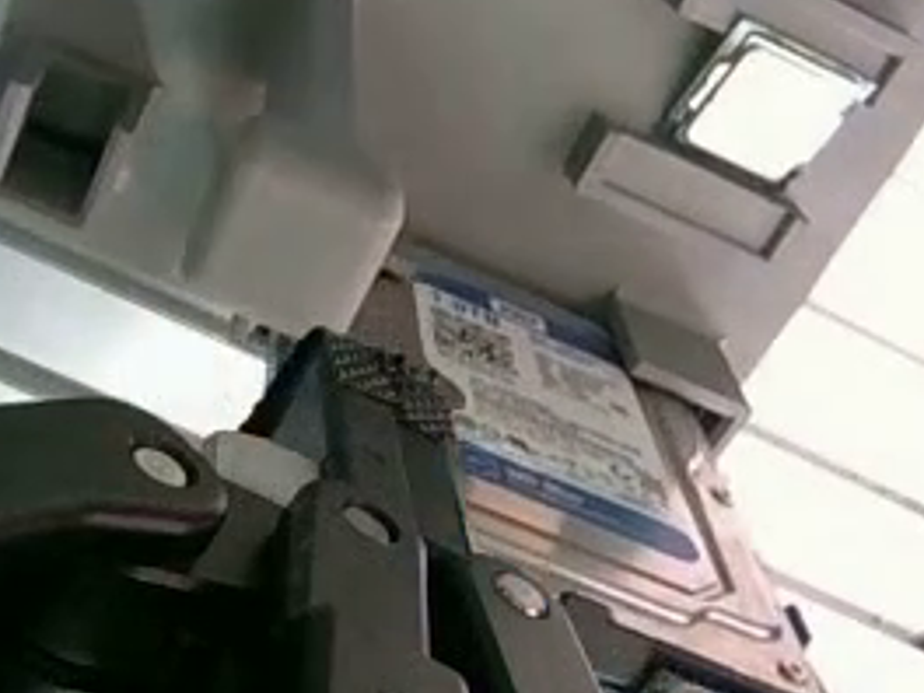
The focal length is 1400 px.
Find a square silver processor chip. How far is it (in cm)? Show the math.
Pixel: (764, 106)
Opposite edges: (740, 169), (801, 47)
Size in pixels = √((801 − 740)² + (169 − 47)²) = 136 px
Actual size ≈ 3.2 cm
Distance from the camera = focal length × actual size / size in pixels = 1400 × 3.2 / 136 = 32.9 cm
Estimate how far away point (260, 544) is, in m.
0.123
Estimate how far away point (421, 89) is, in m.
0.343
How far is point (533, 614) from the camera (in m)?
0.129
